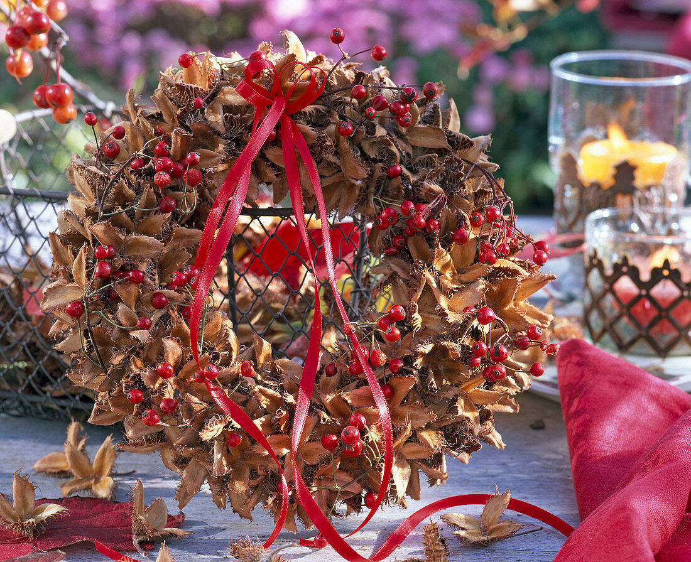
Operator: More than 7 cm wide: is that true of the red berry cluster near [503, 346]?
Robot: No
Operator: What's the minimum gripper opening that fits around the wreath in centimeters? Leave out the unit.
Robot: 22
Operator: Give the true size of the red ribbon bow along its longest axis. (Unit: centimeters) Leave out the unit.
Robot: 22
Operator: Could you estimate how far the red berry cluster near [503, 346] is from the camera in centimeters? Leave out the unit.
Robot: 48
Operator: Please compute the straight-line distance between the wreath near [380, 354] and the red ribbon bow near [308, 381]. (Unit: centimeters) Leave out the unit.
Robot: 3
